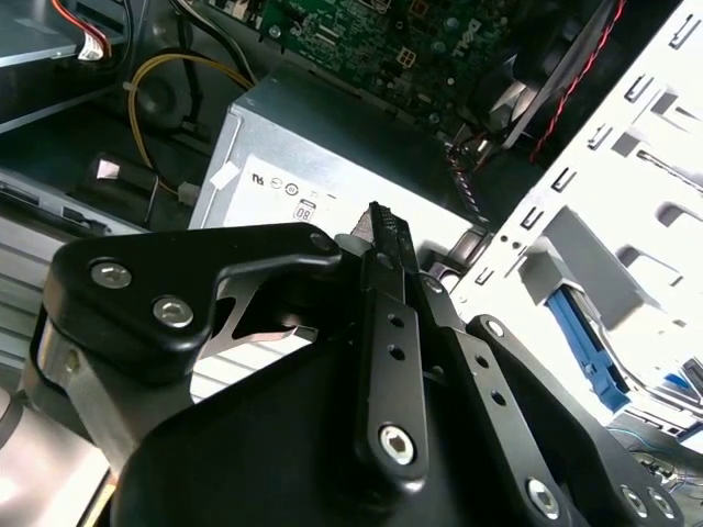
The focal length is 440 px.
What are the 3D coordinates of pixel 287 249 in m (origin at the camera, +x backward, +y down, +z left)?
(-0.103, -0.003, 0.015)

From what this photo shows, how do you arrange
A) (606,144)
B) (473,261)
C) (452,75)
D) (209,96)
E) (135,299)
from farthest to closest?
(209,96) > (452,75) > (473,261) > (606,144) > (135,299)

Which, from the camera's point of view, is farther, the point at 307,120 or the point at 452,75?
the point at 452,75

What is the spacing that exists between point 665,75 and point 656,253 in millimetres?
282

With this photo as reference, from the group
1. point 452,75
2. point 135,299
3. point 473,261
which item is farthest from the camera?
point 452,75

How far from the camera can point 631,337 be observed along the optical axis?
0.272 meters

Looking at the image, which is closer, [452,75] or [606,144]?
[606,144]

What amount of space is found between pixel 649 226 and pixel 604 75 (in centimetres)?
26.4

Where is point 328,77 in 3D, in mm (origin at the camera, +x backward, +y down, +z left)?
(-319, -135, 16)

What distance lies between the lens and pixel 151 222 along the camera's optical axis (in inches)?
9.14

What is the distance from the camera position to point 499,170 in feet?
0.814

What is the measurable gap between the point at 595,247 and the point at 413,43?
0.202 meters

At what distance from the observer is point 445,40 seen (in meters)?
0.300

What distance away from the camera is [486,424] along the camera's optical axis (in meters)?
0.073

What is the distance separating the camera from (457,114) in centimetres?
32.4

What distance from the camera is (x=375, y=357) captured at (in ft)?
0.255

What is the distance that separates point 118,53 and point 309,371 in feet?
0.973

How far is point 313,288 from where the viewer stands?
4.42 inches

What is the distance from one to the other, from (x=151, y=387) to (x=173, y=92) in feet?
1.064

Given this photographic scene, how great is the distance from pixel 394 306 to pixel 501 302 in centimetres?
37.2

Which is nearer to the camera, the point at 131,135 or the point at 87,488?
the point at 131,135

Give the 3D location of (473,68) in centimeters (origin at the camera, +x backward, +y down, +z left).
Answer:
(-31.0, -13.8, -8.9)

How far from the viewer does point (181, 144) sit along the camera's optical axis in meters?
0.355
